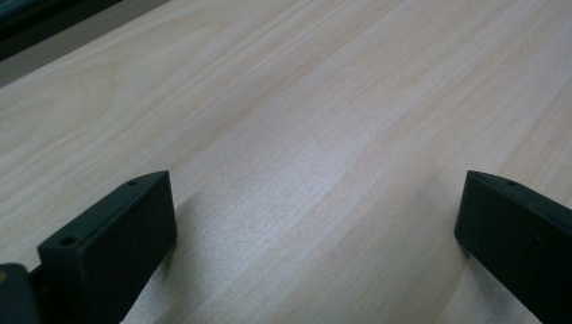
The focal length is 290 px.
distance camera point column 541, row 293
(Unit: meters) about 0.065 meters
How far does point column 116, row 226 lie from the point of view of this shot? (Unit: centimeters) about 6.5 centimeters
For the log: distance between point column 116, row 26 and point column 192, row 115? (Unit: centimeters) about 7.5 centimeters
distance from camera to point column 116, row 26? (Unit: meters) about 0.156 meters
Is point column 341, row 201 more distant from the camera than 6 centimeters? yes
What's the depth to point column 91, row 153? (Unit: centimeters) about 12.4 centimeters
